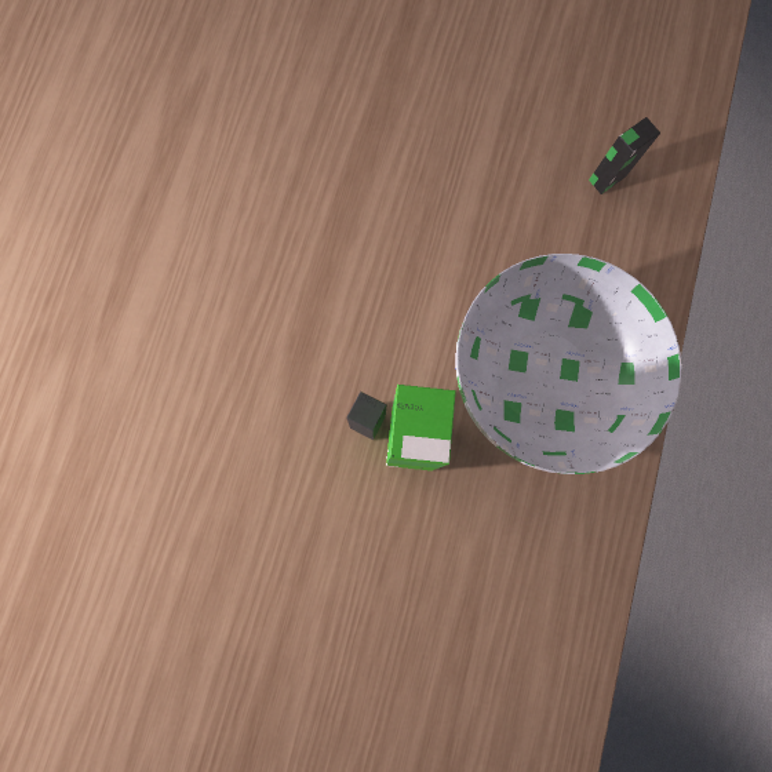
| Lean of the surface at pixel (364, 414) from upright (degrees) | 90 |
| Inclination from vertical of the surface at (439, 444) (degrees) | 90 |
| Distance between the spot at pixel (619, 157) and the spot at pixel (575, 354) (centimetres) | 19.4 |
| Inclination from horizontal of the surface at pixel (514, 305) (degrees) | 46 |
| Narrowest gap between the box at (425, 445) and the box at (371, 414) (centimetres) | 0.6 |
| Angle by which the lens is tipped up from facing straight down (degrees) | 10 |
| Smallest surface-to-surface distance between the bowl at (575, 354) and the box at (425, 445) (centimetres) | 1.6 |
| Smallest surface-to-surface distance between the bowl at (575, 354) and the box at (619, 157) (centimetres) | 11.4 |
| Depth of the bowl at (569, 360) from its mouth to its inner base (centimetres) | 8.1 |
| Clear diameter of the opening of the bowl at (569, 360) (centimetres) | 19.5 |
